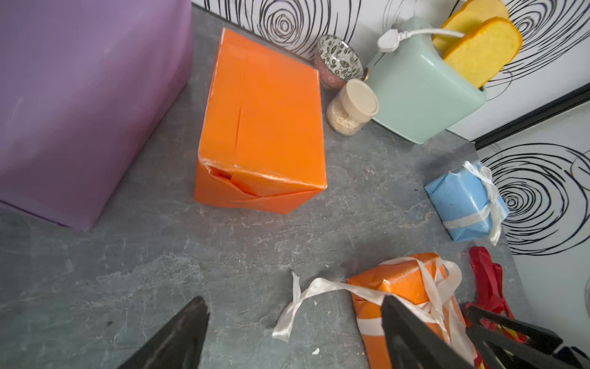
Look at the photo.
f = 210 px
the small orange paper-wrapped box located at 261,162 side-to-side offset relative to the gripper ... 3.2 centimetres left
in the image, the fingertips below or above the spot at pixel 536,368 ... above
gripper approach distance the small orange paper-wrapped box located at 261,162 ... 13.6 centimetres
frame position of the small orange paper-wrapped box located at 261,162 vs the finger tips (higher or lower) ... higher
